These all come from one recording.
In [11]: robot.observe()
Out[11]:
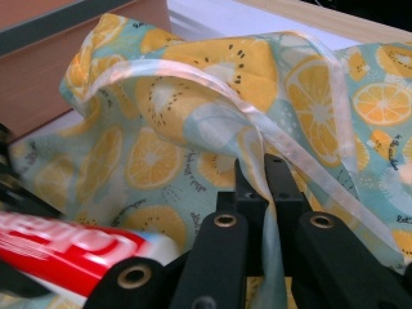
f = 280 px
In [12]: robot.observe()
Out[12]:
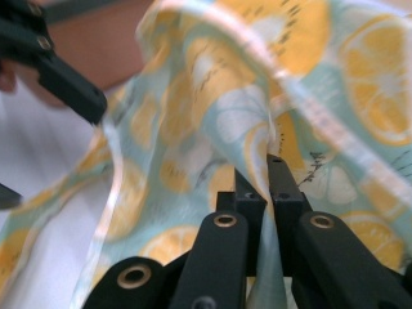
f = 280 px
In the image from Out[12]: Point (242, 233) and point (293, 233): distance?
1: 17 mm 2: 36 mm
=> 1
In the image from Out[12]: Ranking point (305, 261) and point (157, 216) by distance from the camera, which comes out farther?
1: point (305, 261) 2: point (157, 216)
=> 2
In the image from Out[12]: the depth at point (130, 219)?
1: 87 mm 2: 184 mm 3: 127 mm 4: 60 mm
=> 2
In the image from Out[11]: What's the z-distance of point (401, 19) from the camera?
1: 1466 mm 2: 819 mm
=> 1
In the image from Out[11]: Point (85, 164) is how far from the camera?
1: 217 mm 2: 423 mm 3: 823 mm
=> 1
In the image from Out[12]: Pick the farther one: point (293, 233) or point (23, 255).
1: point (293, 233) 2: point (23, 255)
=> 2
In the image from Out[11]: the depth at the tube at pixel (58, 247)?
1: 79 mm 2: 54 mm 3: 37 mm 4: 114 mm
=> 4
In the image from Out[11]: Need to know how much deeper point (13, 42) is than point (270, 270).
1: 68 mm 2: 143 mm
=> 2
